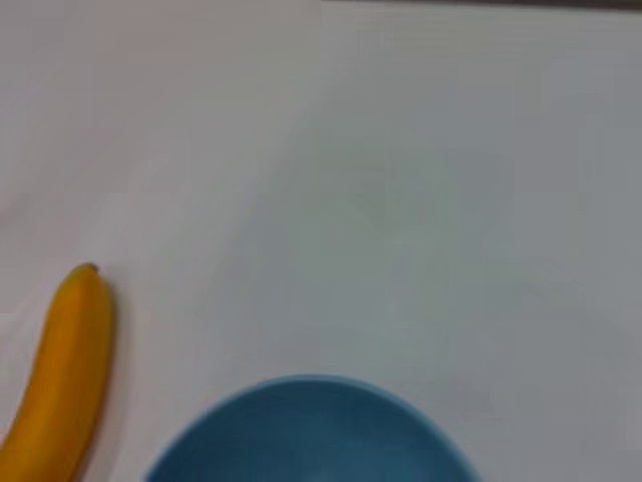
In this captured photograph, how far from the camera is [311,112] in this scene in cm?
46.0

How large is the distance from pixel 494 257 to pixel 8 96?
485 millimetres

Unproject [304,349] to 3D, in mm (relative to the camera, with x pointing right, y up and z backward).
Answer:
(-13, -60, -339)

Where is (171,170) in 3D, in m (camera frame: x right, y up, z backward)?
(-0.119, 0.055, -0.464)

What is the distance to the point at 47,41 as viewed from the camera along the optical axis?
62.6 centimetres

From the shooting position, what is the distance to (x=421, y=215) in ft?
1.225

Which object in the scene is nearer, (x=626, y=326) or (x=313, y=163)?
(x=626, y=326)

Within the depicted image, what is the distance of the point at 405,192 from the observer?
15.29 inches

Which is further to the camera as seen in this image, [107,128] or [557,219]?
[107,128]

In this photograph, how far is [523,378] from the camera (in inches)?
11.67

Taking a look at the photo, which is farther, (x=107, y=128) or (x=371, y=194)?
(x=107, y=128)

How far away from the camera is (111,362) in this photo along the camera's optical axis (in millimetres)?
370

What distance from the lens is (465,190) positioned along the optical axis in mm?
377

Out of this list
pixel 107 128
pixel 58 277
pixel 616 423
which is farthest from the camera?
pixel 107 128

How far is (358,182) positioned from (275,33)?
202mm

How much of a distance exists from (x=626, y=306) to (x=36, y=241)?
1.292 feet

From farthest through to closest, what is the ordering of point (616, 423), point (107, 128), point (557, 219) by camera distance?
point (107, 128) > point (557, 219) > point (616, 423)

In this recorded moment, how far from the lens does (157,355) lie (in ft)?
1.191

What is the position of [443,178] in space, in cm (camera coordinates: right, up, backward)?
(7.4, 4.1, -38.7)

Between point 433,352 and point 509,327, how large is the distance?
1.60 inches

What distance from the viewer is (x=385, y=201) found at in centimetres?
38.8

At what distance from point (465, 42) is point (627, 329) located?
25.6 cm

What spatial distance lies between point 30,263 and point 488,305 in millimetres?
321
